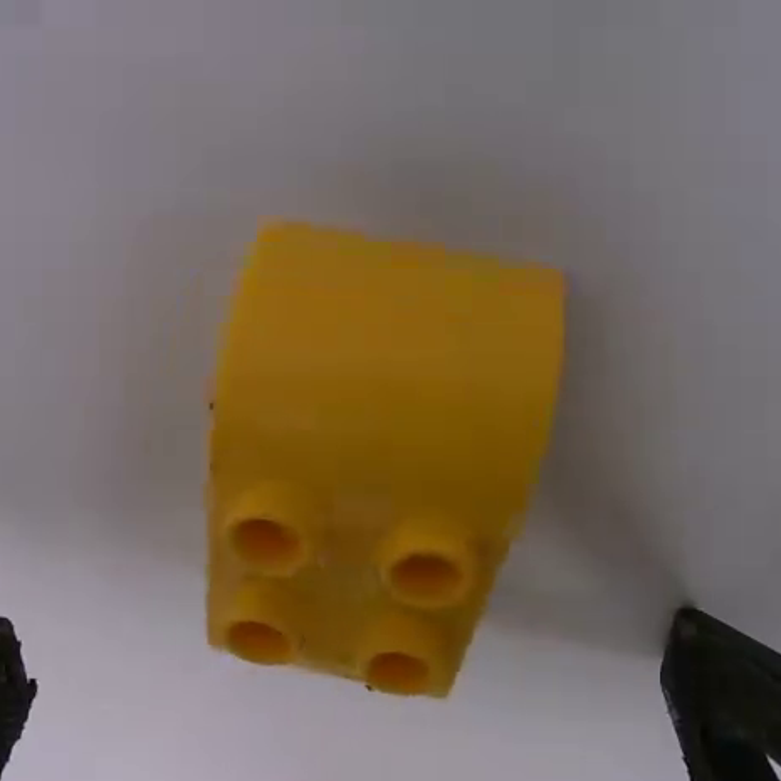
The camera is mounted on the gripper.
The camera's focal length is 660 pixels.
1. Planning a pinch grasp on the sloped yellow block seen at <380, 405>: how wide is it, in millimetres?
30 mm.
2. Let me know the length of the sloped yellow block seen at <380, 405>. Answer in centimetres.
5.0 cm.
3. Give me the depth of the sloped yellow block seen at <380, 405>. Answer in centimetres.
6.0 cm.
